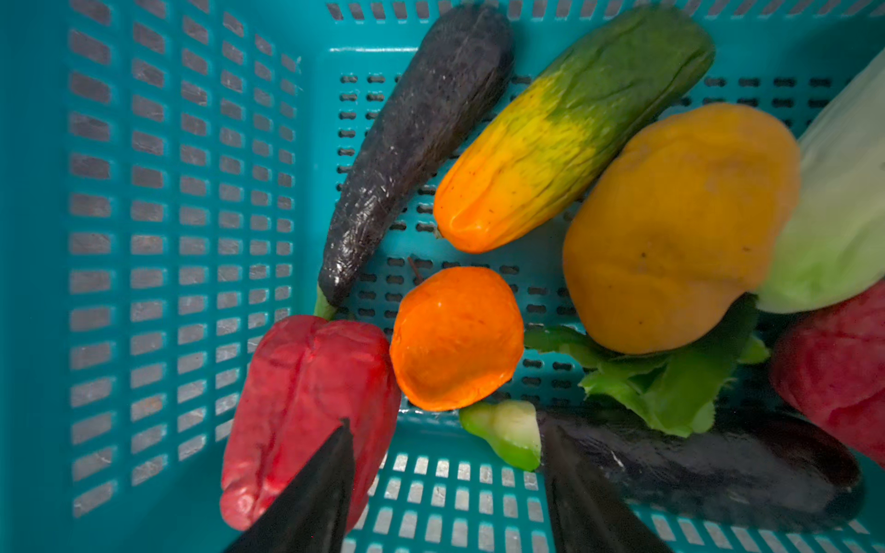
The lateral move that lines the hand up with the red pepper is 0.048 meters to the left.
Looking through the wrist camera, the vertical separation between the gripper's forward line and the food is 0.076 meters up.
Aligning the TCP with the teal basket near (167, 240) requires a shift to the left.
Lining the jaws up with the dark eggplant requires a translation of 0.009 meters to the left and 0.072 meters up.
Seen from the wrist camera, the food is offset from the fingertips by 0.046 meters to the right.
